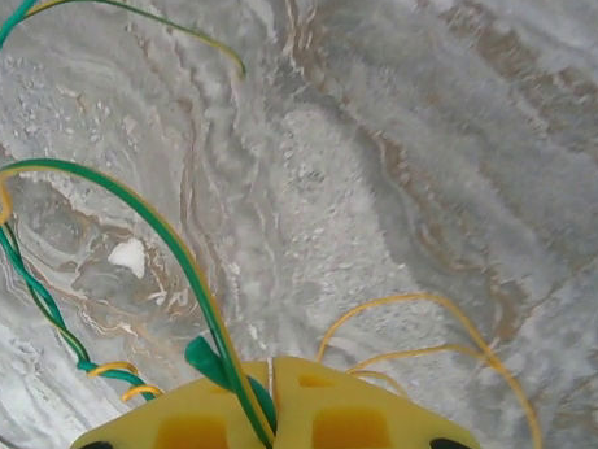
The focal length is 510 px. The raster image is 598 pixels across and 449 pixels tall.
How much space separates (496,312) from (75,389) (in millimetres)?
219

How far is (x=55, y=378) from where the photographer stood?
0.256 meters

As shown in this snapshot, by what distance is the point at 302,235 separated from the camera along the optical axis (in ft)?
0.896

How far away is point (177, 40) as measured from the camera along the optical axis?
0.954 feet

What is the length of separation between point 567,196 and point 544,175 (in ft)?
0.053

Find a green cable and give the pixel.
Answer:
(152,218)

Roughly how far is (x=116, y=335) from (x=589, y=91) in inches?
11.55

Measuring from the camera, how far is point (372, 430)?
0.238 feet

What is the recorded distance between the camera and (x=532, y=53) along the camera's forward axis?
0.296m

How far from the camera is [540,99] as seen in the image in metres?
0.291

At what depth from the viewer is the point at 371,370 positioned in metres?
0.262

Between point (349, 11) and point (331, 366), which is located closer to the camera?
point (331, 366)

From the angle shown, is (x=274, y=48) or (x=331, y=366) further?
(x=274, y=48)

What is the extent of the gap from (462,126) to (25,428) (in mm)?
281

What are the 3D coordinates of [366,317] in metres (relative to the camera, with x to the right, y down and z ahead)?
(0.034, 0.047, 0.267)

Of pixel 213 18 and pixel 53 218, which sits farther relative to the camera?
pixel 213 18

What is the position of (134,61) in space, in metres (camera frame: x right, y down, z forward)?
(-0.097, -0.096, 0.288)

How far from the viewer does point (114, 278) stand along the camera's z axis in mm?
266
